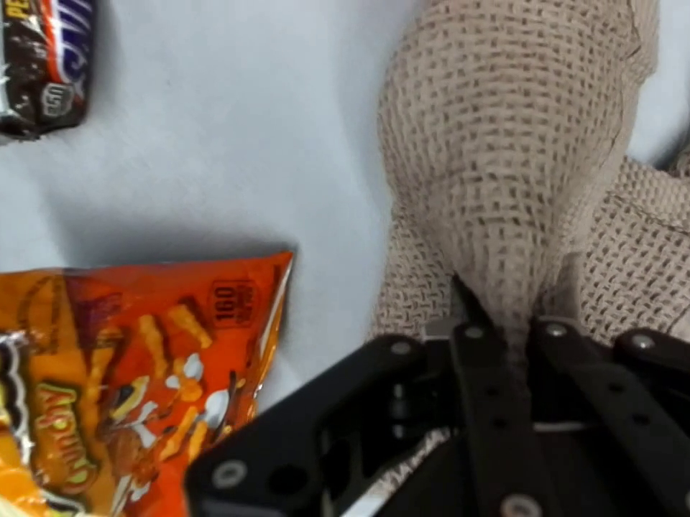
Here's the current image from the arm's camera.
Q1. Checking: how far is the orange snack bag located at (162, 358) from my camera right now?
A) 103 mm B) 36 mm C) 61 mm D) 173 mm
A1. D

Q2. distance from camera to the gray tray located at (213, 179)?
A) 201 mm B) 390 mm
A2. A

Q3. Camera distance of the dark candy bar located at (19, 64)?
A) 106 mm B) 69 mm C) 164 mm D) 254 mm
A3. C

Q4. please estimate depth for pixel (384, 466)
A) 119 mm B) 251 mm
A4. A

Q5. From this vantage point, how far off is pixel (284, 253)?
A) 95 mm B) 203 mm C) 65 mm D) 139 mm
A5. B

Q6. Can you tell if pixel (530, 73) is more than 50 mm away from the camera?
A) Yes B) No
A6. A

Q7. Find the real distance, not the image one, between the dark candy bar located at (19, 64) and the orange snack bag located at (162, 358).
A) 55 mm B) 98 mm
A7. B

Q8. Depth to pixel (57, 107), please.
A) 174 mm B) 335 mm
A8. A

